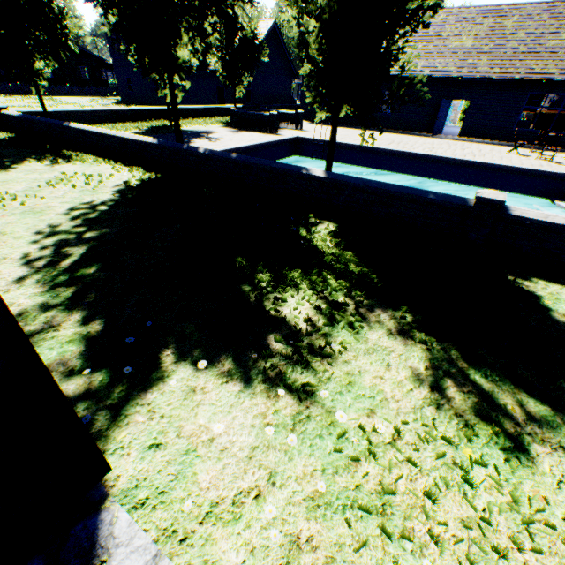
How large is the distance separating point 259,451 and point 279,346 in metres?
1.09

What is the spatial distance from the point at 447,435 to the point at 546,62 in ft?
83.3

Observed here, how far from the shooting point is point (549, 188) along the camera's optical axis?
11.8 m

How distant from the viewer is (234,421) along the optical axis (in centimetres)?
237

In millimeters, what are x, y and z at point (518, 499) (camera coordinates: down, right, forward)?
(1500, 1634, 1955)

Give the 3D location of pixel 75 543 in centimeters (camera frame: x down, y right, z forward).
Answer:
(157, -125, 170)

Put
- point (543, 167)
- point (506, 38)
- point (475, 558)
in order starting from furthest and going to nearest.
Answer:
point (506, 38)
point (543, 167)
point (475, 558)

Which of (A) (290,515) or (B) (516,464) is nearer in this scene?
(A) (290,515)

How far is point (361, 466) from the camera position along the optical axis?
2131 millimetres

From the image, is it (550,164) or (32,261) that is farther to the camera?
(550,164)

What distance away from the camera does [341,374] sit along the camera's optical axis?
9.23ft

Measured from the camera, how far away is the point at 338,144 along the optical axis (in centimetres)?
1547

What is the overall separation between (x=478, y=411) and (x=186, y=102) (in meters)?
38.3

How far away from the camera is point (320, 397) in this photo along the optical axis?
2592 mm

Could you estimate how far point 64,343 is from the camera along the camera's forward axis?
297cm

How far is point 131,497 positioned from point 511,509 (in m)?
2.60

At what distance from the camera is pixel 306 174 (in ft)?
20.8

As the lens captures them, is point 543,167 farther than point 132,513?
Yes

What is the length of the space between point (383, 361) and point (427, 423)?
0.69 metres

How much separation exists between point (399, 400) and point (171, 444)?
6.53 feet

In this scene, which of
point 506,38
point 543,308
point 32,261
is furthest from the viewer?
point 506,38

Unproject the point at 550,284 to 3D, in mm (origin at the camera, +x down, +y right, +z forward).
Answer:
(34, 4172, 4398)

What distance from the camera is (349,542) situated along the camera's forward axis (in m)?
1.77
